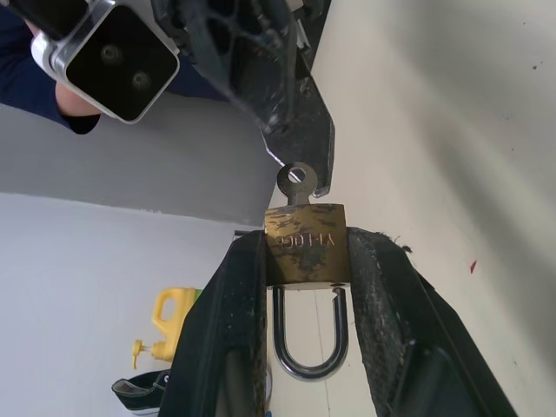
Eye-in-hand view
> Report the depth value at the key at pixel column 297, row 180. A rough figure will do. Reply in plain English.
That's 118 mm.
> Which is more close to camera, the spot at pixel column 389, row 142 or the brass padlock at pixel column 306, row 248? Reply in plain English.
Pretty sure it's the brass padlock at pixel column 306, row 248.
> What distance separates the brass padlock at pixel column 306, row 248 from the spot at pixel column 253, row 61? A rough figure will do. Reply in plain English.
Around 50 mm, point to point.
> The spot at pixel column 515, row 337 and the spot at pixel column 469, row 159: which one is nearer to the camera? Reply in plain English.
I'd say the spot at pixel column 515, row 337.
